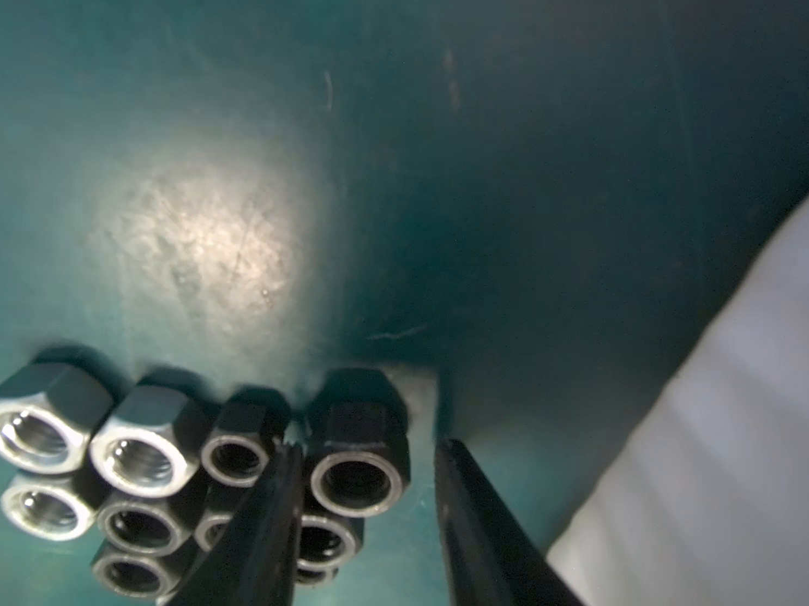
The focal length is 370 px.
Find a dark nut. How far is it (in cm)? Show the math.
Position in the image: (47, 409)
Endpoints: (17, 466), (68, 364)
Size in pixels = sqrt((68 - 17)**2 + (466 - 364)**2) = 114 px
Actual size ~ 2.7 cm
Distance = focal length * actual size / size in pixels = 370 * 2.7 / 114 = 8.8 cm
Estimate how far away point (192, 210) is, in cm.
7.4
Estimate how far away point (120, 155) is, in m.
0.07
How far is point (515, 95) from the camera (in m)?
0.07
